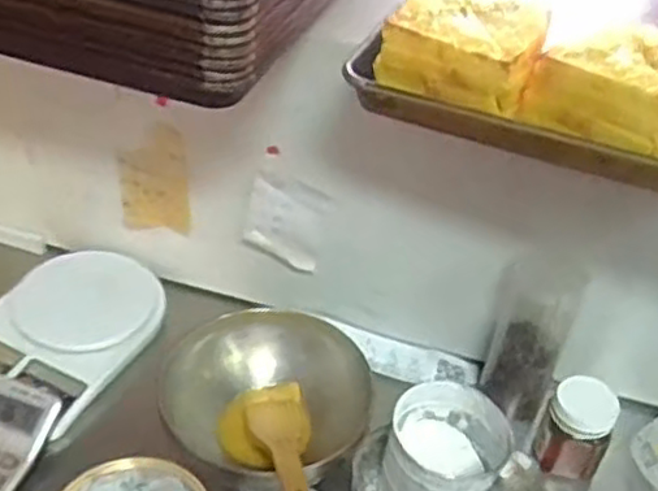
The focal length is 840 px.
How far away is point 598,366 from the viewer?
2.919ft

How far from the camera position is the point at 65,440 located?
2.719 feet

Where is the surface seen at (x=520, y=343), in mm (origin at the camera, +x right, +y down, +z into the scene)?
(189, 97, 819)

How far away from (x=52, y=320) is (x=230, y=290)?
19.7cm

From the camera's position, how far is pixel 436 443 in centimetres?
84.4

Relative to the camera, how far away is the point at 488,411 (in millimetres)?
784

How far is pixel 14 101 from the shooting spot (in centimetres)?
89.1

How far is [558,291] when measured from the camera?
0.780 metres

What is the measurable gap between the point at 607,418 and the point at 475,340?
18.7 cm

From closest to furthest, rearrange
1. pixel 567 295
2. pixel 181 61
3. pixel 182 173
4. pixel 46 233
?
pixel 181 61 < pixel 567 295 < pixel 182 173 < pixel 46 233

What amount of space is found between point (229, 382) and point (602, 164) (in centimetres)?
42.8

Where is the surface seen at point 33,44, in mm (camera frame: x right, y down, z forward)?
(-224, -152, 647)

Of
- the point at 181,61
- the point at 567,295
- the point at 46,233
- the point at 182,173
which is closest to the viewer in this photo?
the point at 181,61

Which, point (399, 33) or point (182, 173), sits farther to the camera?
point (182, 173)

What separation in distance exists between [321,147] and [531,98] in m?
0.265

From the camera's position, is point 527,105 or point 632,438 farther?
point 632,438

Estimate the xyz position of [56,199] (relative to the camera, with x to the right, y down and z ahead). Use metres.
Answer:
(-0.312, -0.053, 0.972)

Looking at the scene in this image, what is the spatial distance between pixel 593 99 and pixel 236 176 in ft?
1.280

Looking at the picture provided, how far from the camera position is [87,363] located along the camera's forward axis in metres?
0.879

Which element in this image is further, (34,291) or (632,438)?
(34,291)

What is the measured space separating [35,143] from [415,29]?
493 mm

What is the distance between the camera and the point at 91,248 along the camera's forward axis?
39.52 inches

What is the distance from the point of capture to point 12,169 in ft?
3.135
